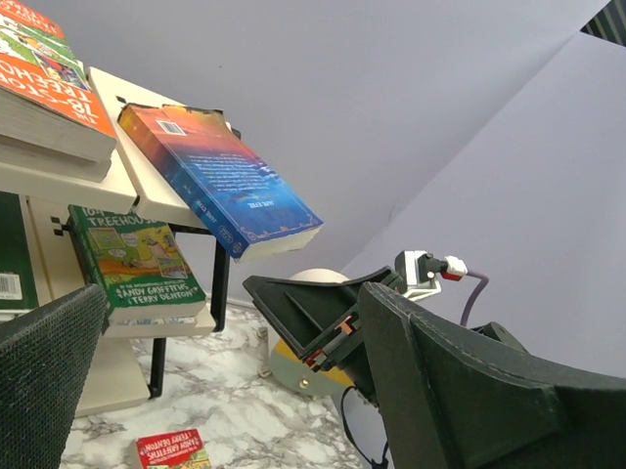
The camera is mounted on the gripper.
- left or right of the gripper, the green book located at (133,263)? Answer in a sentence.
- Relative to my fingers, the green book located at (133,263) is on my left.
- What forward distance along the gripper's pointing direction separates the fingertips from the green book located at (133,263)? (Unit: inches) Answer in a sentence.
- Looking down the gripper's axis, the fingertips are behind the green book located at (133,263) by 9.7 inches.
